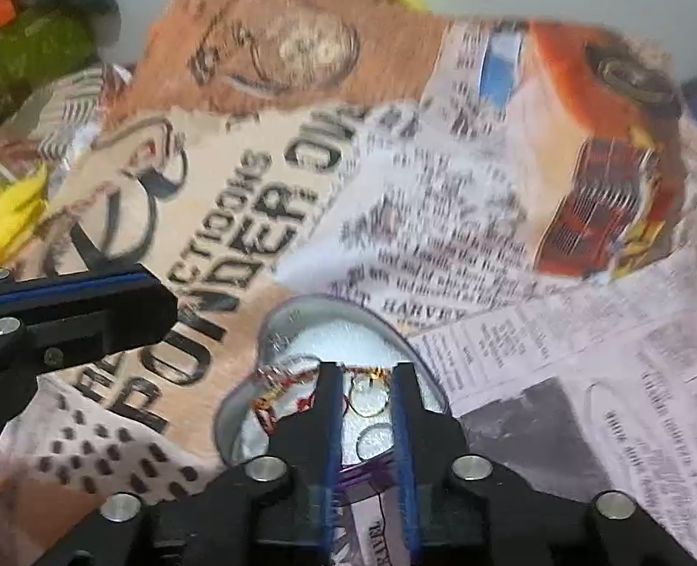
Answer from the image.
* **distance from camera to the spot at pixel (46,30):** 117.3 cm
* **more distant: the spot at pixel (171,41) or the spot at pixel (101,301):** the spot at pixel (171,41)
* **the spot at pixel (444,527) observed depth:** 6.9 cm
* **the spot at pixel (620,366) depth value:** 21.1 cm
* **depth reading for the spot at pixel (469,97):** 48.5 cm
